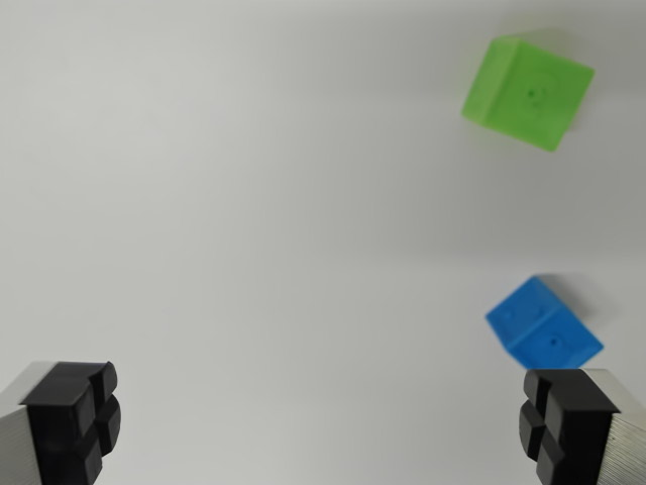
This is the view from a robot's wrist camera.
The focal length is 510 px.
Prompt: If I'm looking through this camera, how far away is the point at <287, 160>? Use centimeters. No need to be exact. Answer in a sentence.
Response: The point at <287, 160> appears at a camera distance of 39 cm.

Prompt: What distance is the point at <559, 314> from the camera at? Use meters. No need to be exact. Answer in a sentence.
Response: From the viewpoint of this photo, the point at <559, 314> is 0.38 m away.

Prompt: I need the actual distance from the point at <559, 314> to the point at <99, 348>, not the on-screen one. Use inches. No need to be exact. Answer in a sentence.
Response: In the real scene, the point at <559, 314> and the point at <99, 348> are separated by 15 in, point to point.

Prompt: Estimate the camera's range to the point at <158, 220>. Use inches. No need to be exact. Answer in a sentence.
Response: The camera sees the point at <158, 220> at a depth of 16 in.

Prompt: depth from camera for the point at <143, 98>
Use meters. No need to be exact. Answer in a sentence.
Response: Along the camera's viewing axis, the point at <143, 98> is 0.38 m out.

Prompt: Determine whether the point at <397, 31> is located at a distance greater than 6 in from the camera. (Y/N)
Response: Y

